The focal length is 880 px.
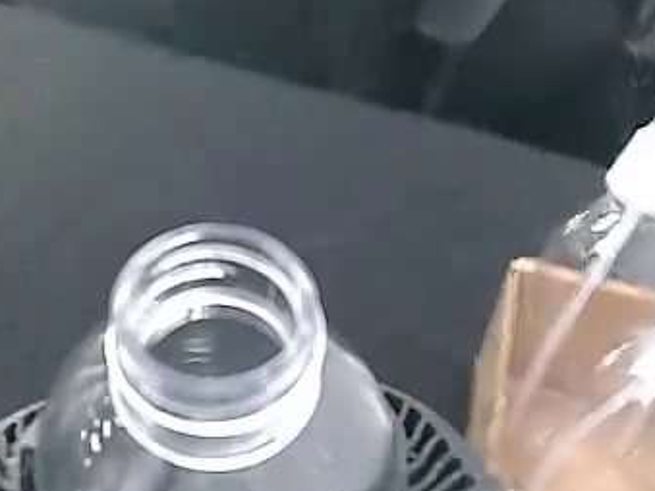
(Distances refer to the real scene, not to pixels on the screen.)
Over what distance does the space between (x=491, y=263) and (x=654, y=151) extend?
0.124 metres

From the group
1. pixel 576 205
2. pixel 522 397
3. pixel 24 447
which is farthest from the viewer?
pixel 576 205

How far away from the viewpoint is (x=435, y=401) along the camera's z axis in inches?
12.09

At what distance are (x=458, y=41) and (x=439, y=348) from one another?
0.620 m

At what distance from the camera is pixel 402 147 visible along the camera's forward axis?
0.416 metres

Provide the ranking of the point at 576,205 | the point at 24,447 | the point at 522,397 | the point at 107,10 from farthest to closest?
1. the point at 107,10
2. the point at 576,205
3. the point at 522,397
4. the point at 24,447

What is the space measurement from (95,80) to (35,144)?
0.059 metres

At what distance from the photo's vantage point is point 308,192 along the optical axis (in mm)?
383

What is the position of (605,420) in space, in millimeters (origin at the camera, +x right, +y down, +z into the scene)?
(93, 59, 309)

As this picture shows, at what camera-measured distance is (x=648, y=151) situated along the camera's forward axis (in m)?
0.247

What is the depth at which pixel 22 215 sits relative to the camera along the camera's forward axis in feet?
1.143

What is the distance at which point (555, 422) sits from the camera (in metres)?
0.301

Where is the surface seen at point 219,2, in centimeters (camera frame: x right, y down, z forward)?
(-9.8, -22.1, 79.7)

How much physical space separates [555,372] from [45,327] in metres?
0.176

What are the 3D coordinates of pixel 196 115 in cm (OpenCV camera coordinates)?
(-6.2, -6.2, 41.5)

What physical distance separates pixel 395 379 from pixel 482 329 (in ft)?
0.145

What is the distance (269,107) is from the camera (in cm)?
42.7

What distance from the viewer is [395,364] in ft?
1.041

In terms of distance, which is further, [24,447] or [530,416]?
[530,416]

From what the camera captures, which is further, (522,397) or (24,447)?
(522,397)

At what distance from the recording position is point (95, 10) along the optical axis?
80.6 centimetres

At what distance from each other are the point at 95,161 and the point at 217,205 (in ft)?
0.200
